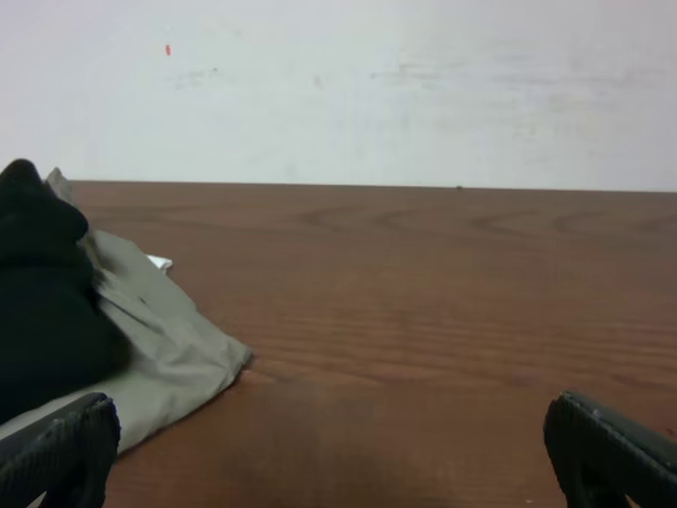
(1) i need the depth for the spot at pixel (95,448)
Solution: Around 86 millimetres.
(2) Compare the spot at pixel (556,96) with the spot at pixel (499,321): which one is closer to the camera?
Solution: That would be the spot at pixel (499,321).
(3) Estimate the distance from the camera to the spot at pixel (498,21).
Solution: It's roughly 518 millimetres from the lens.
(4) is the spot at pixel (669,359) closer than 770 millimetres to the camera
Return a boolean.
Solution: True
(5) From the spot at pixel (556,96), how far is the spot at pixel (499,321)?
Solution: Roughly 330 millimetres in a straight line.
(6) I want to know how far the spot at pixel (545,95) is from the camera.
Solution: The camera is 557 millimetres from the spot at pixel (545,95).
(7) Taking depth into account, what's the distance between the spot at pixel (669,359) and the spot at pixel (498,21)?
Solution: They're about 390 millimetres apart.
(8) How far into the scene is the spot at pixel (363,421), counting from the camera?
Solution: 295 millimetres or so.
